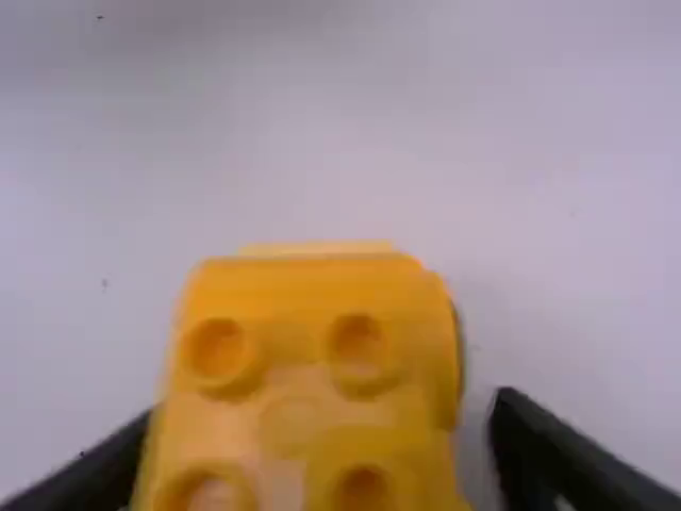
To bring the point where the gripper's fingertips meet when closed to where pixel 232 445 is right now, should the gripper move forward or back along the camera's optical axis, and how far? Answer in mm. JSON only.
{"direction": "back", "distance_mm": 33}

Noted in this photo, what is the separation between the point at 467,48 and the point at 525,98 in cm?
4.0

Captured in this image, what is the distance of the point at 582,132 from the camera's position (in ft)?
0.500

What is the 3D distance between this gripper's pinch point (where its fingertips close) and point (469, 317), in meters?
0.045

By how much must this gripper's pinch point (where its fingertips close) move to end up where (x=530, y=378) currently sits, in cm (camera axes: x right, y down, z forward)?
(4.7, -0.5, 1.1)

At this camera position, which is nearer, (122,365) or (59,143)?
(122,365)

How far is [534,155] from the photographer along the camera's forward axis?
14.7 cm

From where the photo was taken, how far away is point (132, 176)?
0.151m

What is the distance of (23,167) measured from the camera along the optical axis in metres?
0.157

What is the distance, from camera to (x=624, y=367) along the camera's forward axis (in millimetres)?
106

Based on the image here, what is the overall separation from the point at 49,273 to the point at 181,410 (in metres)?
0.095

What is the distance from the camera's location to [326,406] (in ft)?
0.208

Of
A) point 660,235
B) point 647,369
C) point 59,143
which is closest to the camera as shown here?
point 647,369

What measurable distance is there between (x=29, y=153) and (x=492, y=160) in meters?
0.175

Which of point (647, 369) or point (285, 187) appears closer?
point (647, 369)

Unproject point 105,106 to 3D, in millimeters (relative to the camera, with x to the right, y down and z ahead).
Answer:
(-99, -65, 174)

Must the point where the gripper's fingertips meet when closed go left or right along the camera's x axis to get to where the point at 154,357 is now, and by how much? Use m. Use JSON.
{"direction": "left", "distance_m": 0.052}

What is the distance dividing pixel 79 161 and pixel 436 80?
0.476 ft

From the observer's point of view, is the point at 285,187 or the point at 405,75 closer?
the point at 285,187

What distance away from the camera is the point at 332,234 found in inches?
5.23

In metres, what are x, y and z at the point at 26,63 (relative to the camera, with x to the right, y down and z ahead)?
(-0.149, -0.093, 0.195)

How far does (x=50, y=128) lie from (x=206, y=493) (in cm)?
17.1

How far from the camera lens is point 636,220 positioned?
130mm

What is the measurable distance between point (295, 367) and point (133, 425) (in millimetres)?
33

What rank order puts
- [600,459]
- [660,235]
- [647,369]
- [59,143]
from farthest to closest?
[59,143] > [660,235] > [647,369] > [600,459]

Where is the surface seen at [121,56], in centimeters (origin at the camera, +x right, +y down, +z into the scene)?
(-10.3, -9.5, 19.4)

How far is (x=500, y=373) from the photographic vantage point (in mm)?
107
